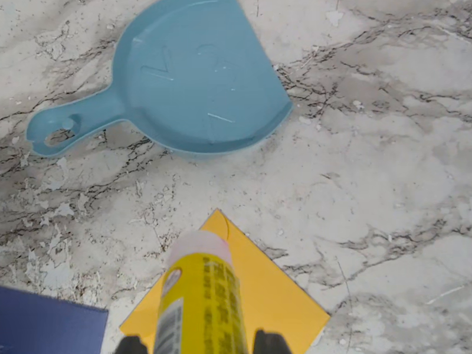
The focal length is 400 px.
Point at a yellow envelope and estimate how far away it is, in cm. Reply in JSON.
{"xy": [280, 309], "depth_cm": 28.9}
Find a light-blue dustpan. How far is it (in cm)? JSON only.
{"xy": [197, 90], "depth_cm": 34.0}
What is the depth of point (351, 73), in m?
0.340
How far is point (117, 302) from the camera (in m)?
0.297
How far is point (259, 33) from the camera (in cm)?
35.4
